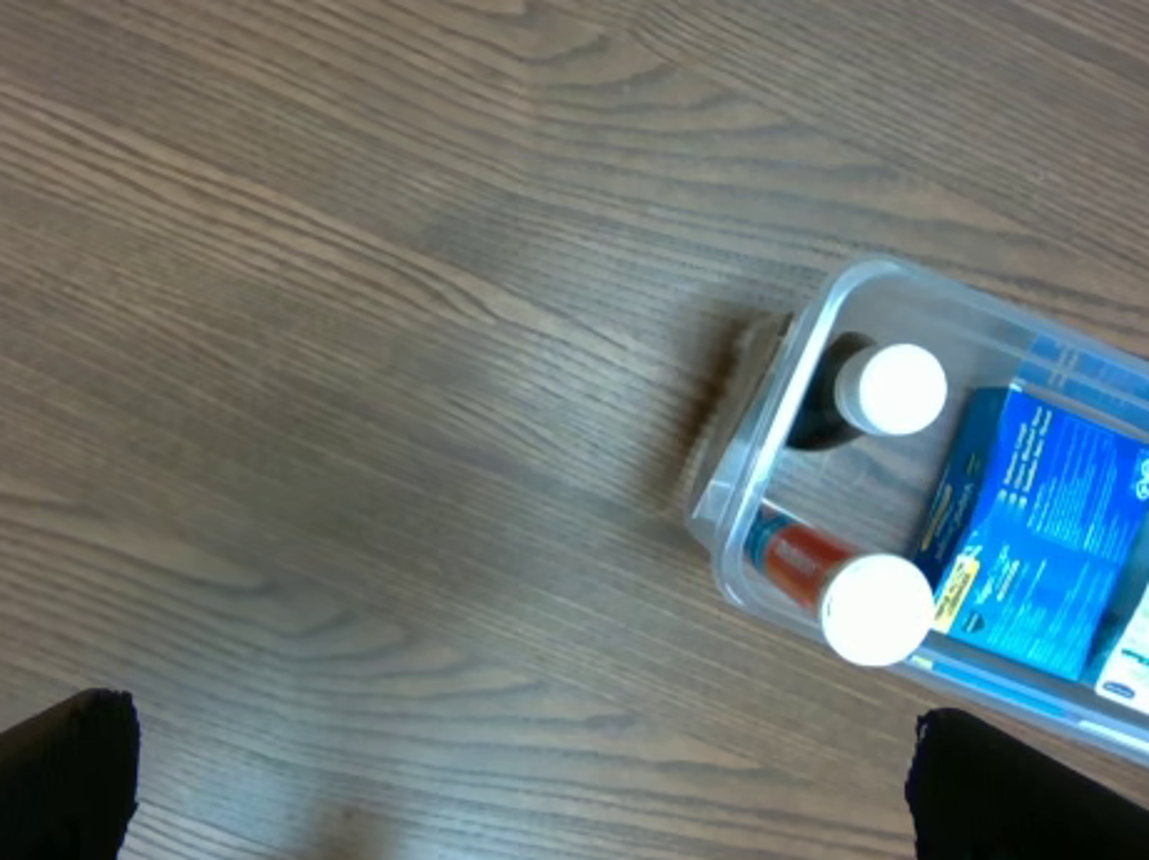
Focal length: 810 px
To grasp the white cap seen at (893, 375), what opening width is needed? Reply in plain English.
That'd be about 3.4 cm.
